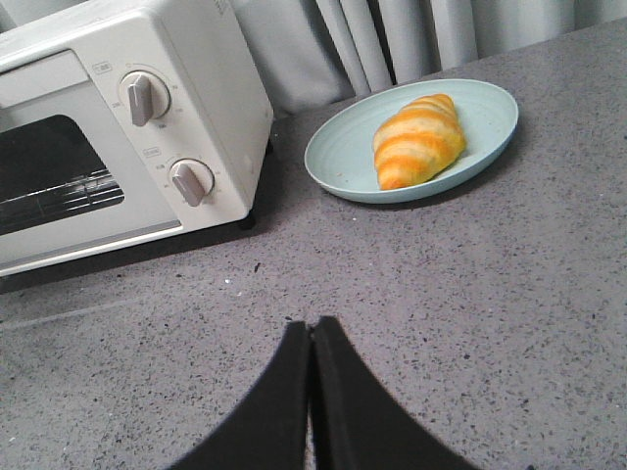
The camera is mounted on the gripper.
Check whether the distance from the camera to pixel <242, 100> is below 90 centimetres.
yes
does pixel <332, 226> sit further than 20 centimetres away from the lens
yes
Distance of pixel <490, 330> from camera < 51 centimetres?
yes
